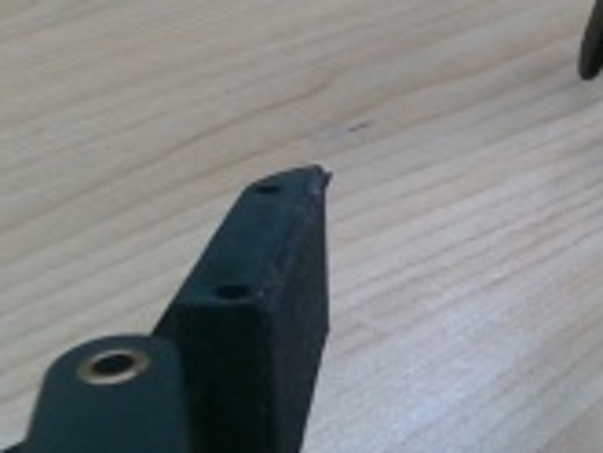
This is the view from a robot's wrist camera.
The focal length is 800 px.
Q: Point (144, 410): less than 40 millimeters from camera?
A: no
Q: In terms of depth, which comes first from the camera: point (122, 60) or point (557, 217)?
A: point (557, 217)
Q: Depth reading at point (177, 312)? (Unit: millimeters)
A: 75 millimeters
Q: Along the viewing direction, how far away is point (327, 38)? (Unit: millimeters)
A: 237 millimeters
Q: Range to point (593, 440)? (Unit: millimeters)
A: 138 millimeters
